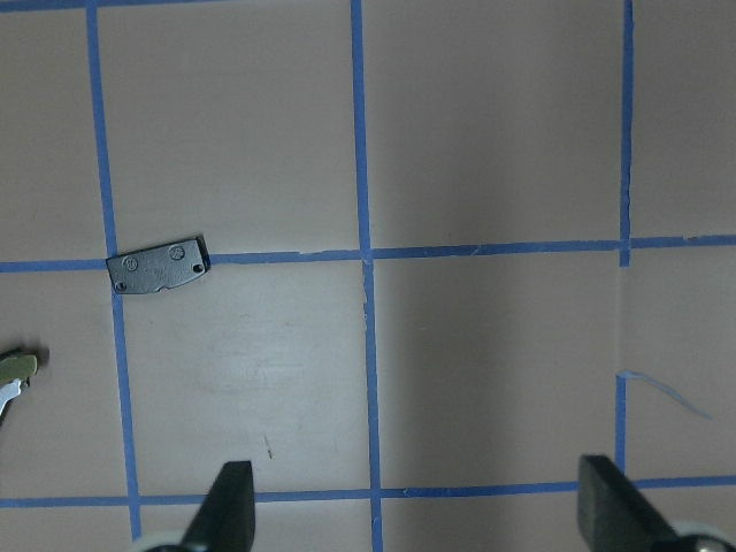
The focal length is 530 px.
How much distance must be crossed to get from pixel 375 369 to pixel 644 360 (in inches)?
10.26

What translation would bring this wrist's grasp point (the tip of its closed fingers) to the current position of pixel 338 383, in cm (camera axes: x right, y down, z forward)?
(-4.4, 4.5, 36.1)

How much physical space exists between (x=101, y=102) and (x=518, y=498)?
55.1 cm

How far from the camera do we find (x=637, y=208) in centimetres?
49.9

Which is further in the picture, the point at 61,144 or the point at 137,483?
the point at 137,483

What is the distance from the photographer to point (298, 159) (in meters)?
0.497

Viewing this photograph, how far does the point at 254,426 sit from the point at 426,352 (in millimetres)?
184

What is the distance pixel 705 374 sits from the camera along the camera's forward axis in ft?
1.696

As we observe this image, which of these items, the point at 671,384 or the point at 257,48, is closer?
the point at 257,48

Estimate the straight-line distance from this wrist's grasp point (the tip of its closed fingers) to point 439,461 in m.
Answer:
0.393

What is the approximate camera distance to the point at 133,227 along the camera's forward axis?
505 millimetres

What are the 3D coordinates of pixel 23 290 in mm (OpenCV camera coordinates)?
(-335, 12, 512)

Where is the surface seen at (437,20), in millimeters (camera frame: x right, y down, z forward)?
(60, -233, 481)

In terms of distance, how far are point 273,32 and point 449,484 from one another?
1.517ft

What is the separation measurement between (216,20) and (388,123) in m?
0.180

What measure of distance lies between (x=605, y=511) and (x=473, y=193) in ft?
1.302

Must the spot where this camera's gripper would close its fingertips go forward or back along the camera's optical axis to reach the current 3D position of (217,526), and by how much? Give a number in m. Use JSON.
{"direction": "back", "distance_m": 0.046}

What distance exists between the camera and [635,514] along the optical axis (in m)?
0.114

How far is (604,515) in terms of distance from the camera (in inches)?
5.05

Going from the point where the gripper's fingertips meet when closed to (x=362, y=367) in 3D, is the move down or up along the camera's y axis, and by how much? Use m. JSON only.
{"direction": "down", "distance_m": 0.029}

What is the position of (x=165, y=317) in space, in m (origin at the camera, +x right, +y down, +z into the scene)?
(-0.199, 0.038, 0.515)

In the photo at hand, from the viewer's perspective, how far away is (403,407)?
1.716 feet

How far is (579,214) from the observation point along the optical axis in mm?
500

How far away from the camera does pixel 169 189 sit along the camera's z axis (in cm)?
50.0

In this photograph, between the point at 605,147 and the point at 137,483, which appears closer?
the point at 605,147
